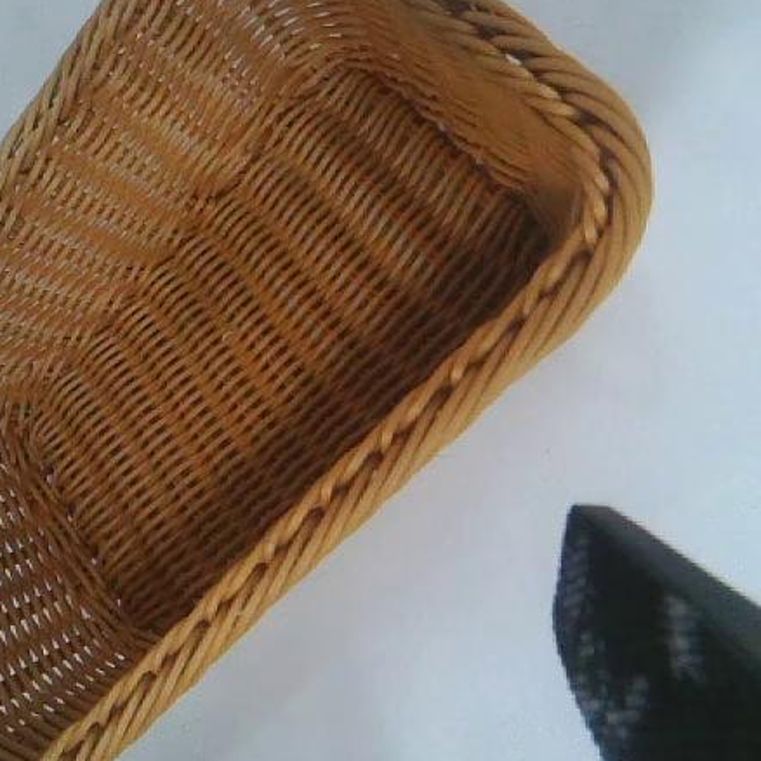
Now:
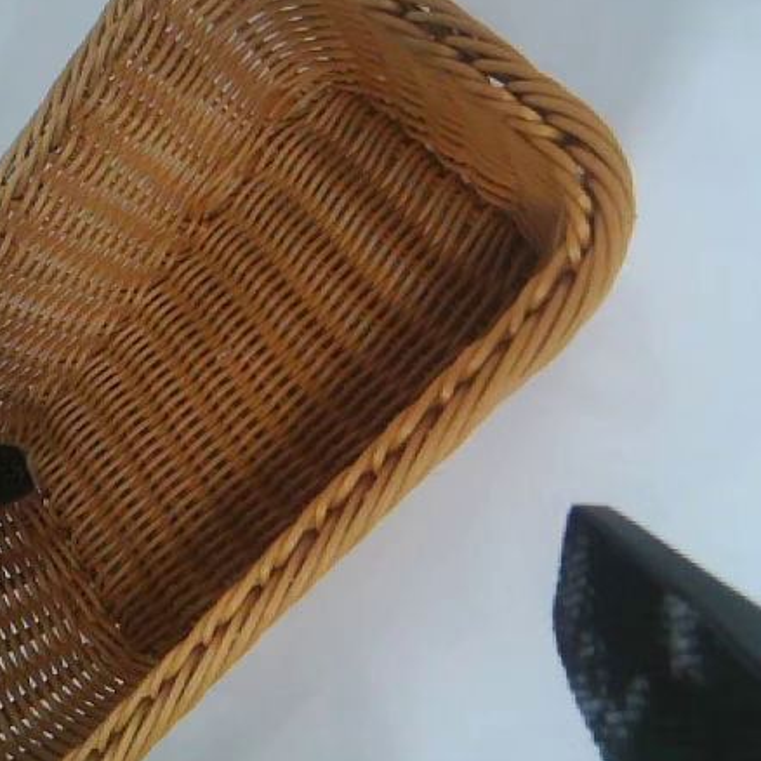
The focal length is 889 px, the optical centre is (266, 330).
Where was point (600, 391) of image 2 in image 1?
[608, 377]
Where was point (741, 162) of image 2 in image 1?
[757, 147]
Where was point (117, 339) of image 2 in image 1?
[122, 317]
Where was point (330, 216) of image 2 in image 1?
[340, 195]
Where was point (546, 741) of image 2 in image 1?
[545, 725]
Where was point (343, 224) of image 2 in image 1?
[352, 204]
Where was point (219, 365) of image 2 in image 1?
[225, 344]
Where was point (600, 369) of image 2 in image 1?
[609, 354]
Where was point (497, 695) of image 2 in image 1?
[497, 679]
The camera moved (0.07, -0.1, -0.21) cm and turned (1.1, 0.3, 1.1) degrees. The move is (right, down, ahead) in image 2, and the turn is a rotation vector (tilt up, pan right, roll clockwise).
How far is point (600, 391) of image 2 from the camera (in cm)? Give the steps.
In image 1: (608, 377)
Lens distortion: small
With the camera's turn undone = (608, 377) rotated by (-1.1, -0.3, -1.1) degrees = (604, 387)
Disparity in x = 604 - 600 = 4 px, too small to triangulate
Depth ~ 28.2 cm
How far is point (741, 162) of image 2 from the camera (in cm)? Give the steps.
In image 1: (757, 147)
Lens distortion: small
With the camera's turn undone = (757, 147) rotated by (-1.1, -0.3, -1.1) degrees = (746, 156)
Disparity in y = 156 - 162 = -6 px, too small to triangulate
Depth ~ 27.3 cm
